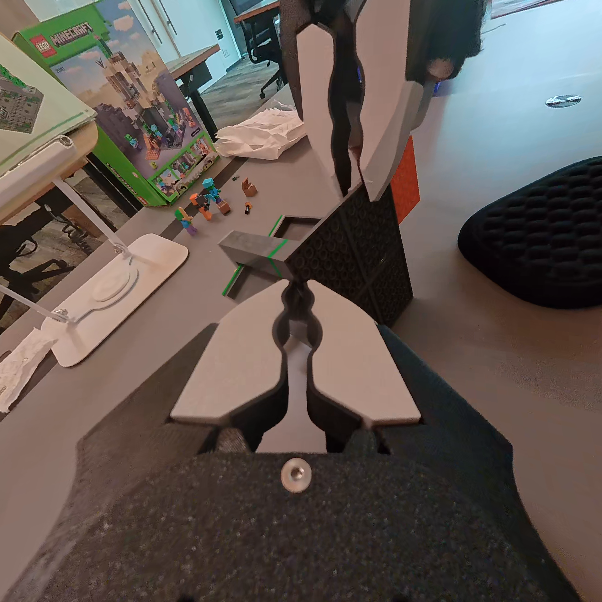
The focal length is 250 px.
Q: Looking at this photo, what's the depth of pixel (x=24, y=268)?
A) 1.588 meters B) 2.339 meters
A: B)
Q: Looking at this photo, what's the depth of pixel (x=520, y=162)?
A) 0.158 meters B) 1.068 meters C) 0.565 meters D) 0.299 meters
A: D)
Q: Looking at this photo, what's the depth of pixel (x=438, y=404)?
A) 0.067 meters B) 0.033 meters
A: A)
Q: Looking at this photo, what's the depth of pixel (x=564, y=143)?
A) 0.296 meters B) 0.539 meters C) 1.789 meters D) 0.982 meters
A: A)
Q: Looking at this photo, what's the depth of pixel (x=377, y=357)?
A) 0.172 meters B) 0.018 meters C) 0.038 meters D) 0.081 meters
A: D)
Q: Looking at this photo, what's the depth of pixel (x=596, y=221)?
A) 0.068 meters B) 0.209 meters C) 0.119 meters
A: B)
